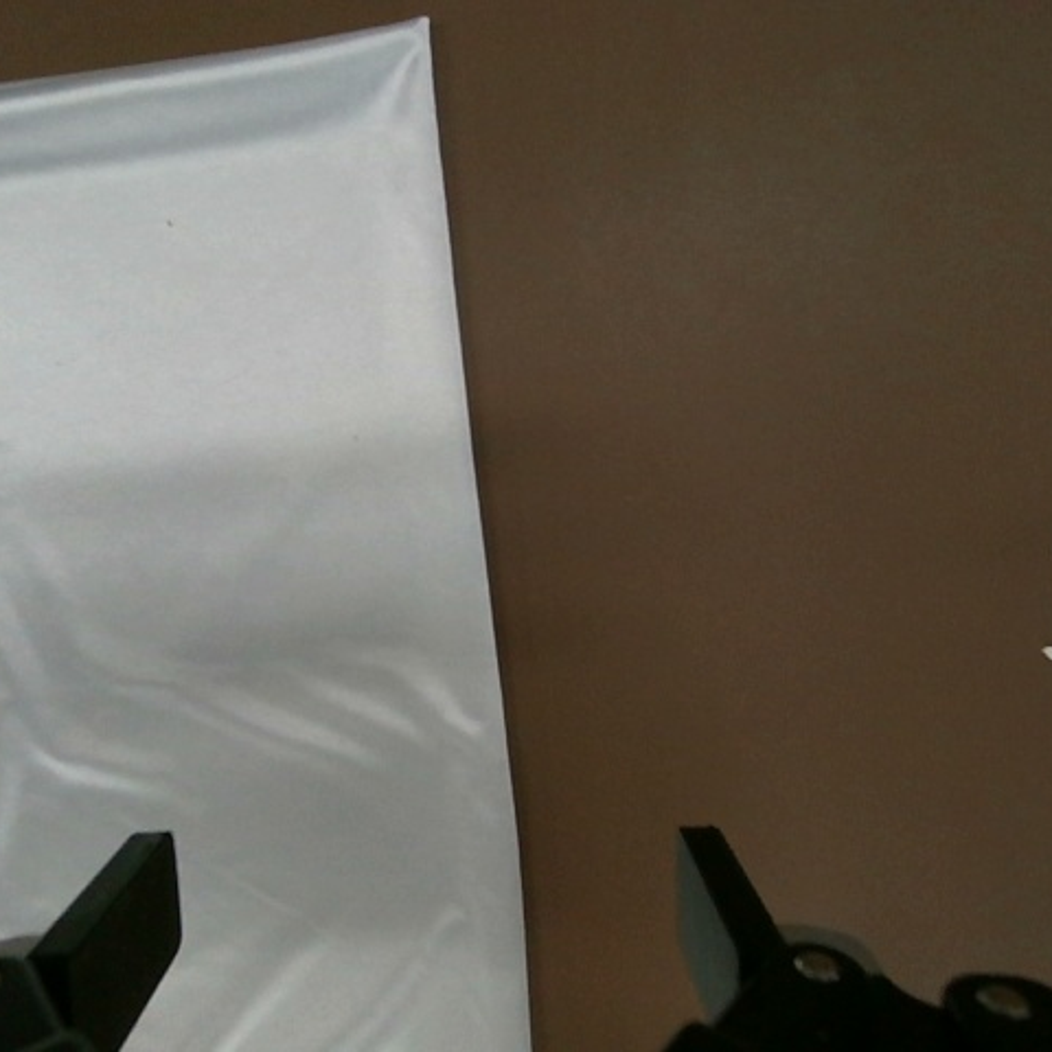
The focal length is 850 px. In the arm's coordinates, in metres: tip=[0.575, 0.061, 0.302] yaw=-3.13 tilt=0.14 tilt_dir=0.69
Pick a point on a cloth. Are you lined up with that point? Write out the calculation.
Cloth: at (132, 553)
Spot straight below the gripper: (523, 523)
Offset right in the picture ≈ -0.227 m
Offset up in the picture ≈ -0.020 m
Picture right, in the arm's axes = (cos(yaw), sin(yaw)) = (cos(-3.13), sin(-3.13)) = (-1.000, -0.012)
Picture up, in the arm's axes = (-sin(yaw), cos(yaw)) = (0.012, -1.000)
Move = offset right × picture right + offset up × picture up = -0.227 × (-1.000, -0.012) + (-0.020) × (0.012, -1.000) = (0.227, 0.023) m
Goal = tip + move = (0.575, 0.061) + (0.227, 0.023) = (0.802, 0.084) m
Distance to move = √(0.227² + 0.023²) = 0.228 m
Lined up (within 0.02 m)? 0.228 ≥ 0.02, so no
